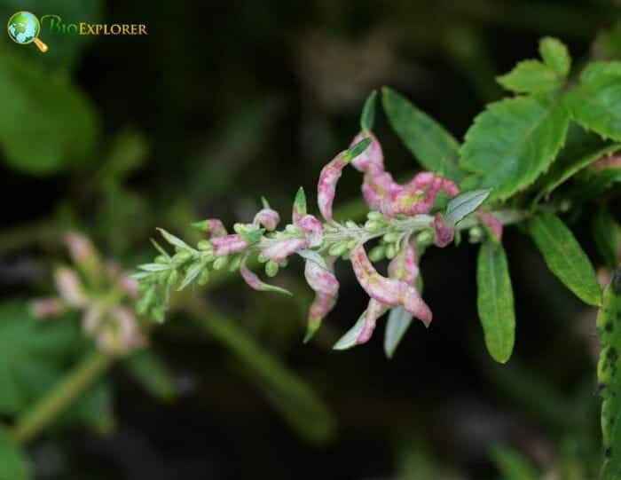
> how far is it the cluster of buds near (x=330, y=241) to the small green leaflet near (x=495, y=301)
Approximately 3.8 centimetres
> The surface at (x=491, y=157) is how far from the surface at (x=582, y=273)?
Approximately 3.1 centimetres
> distance camera the small green leaflet near (x=495, y=301)
Approximately 26.9 centimetres
